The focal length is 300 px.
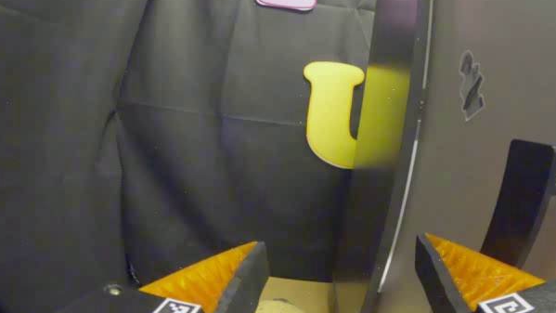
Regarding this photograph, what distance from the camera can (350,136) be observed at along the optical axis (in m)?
0.771

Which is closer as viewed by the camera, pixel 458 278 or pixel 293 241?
pixel 458 278

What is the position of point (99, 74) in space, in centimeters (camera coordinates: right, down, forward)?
(-45.3, -19.4, 61.9)

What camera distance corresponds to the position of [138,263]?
82.3 centimetres

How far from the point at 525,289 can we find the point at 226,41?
2.754 feet

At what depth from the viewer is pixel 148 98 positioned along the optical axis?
0.747m

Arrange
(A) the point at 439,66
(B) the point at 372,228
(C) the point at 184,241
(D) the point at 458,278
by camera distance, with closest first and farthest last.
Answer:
(D) the point at 458,278
(A) the point at 439,66
(B) the point at 372,228
(C) the point at 184,241

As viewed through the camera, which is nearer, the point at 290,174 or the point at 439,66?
the point at 439,66

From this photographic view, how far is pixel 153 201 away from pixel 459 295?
32.44 inches

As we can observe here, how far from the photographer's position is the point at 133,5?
2.140 feet

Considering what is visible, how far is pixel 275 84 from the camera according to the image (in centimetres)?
78.1

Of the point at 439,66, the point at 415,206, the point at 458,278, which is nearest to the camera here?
the point at 458,278

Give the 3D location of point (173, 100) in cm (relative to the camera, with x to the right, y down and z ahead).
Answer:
(-28.9, -15.7, 76.1)

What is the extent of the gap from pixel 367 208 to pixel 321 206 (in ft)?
1.233

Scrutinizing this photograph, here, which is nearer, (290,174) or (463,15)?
(463,15)

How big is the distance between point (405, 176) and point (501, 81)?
6.94 inches

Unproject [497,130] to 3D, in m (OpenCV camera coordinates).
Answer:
(0.157, -0.014, 0.172)

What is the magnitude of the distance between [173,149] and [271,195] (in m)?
0.301

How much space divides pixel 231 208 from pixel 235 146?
0.200 meters

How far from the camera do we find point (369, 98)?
1.708ft

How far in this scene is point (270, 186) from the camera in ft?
2.677

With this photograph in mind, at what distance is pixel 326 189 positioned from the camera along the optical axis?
2.648ft

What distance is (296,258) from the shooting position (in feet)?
2.814
